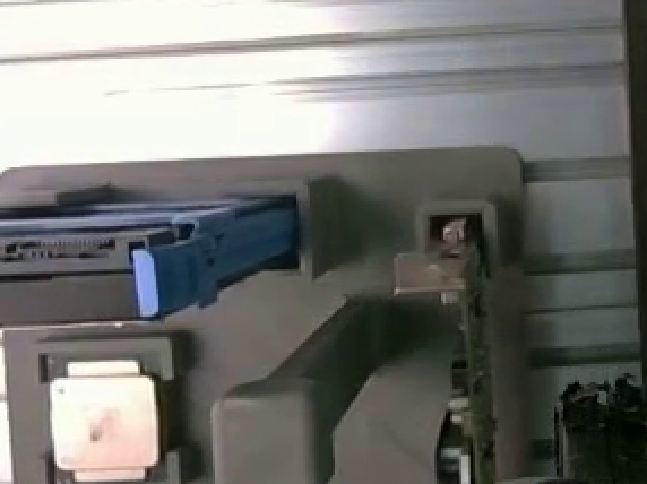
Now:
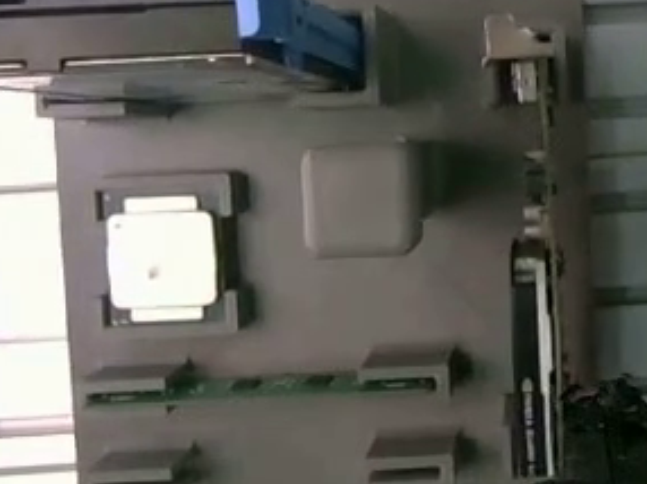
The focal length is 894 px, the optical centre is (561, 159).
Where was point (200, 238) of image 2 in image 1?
[142, 402]
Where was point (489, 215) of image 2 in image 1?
[430, 372]
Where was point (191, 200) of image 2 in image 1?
[132, 364]
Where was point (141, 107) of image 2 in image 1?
hidden
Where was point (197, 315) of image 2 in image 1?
[140, 476]
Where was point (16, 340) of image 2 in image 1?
out of view
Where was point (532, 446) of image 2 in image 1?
out of view
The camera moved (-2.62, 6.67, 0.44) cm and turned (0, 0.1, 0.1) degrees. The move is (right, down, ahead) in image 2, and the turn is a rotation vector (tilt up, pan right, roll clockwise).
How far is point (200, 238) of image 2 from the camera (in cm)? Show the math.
In image 1: (142, 402)
Lens distortion: small
Corrected for the turn = (142, 402) rotated by (0, -0.1, -0.1) degrees = (141, 403)
Shift in y = 403 - 238 = 165 px
Pixels from centre = 403 - 159 = 244 px
Depth = (focal length · move down - pixels from centre · move ahead) / shift = (894 · 6.67 - 244 · 0.44) / 165 = (5962.98 - 107.36) / 165 = 5855.62 / 165 = 35.5 cm
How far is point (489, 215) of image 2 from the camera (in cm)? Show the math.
In image 1: (430, 372)
Lens distortion: small
Corrected for the turn = (430, 372) rotated by (0, -0.1, -0.1) degrees = (429, 372)
Shift in y = 372 - 215 = 157 px
Pixels from centre = 372 - 159 = 213 px
Depth = (focal length · move down - pixels from centre · move ahead) / shift = (894 · 6.67 - 213 · 0.44) / 157 = (5962.98 - 93.72) / 157 = 5869.26 / 157 = 37.4 cm
